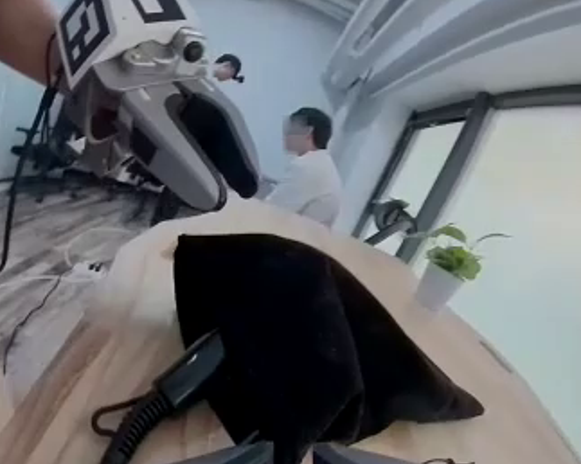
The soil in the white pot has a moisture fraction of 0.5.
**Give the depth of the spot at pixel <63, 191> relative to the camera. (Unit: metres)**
2.59 m

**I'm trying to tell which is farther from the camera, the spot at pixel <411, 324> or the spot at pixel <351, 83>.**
the spot at pixel <351, 83>

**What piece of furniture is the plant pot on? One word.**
Table

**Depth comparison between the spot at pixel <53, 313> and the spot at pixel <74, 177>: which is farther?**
the spot at pixel <74, 177>

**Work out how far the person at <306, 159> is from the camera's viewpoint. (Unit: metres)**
1.40 m

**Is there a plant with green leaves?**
Yes, there is one.

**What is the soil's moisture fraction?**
The soil's moisture fraction is 0.5.

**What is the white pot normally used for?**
It is normally used for holding a growing plant.

